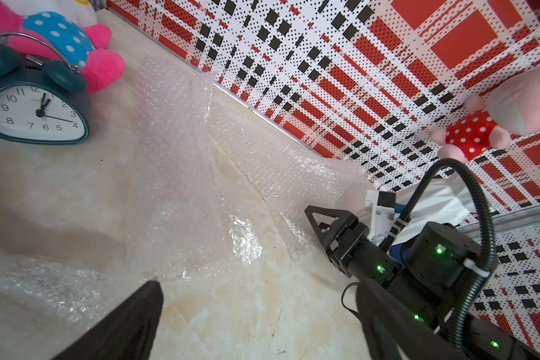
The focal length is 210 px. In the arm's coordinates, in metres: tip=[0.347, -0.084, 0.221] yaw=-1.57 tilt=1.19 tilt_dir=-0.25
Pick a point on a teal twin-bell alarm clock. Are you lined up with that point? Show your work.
Teal twin-bell alarm clock: at (34, 113)
Going straight down, the gripper lands at: (164, 320)
Offset right in the picture ≈ -0.190 m
Offset up in the picture ≈ 0.168 m
Picture right, in the arm's axes = (cos(yaw), sin(yaw)) = (cos(-1.57), sin(-1.57)) = (0.001, -1.000)
Picture up, in the arm's axes = (-sin(yaw), cos(yaw)) = (1.000, 0.001)
Move = offset right × picture right + offset up × picture up = -0.190 × (0.001, -1.000) + 0.168 × (1.000, 0.001) = (0.168, 0.190) m
New position = tip + move = (0.347, -0.084) + (0.168, 0.190) = (0.515, 0.106) m
Length of the move = √(0.168² + 0.190²) = 0.254 m
Lined up (within 0.02 m)? 0.254 ≥ 0.02, so no
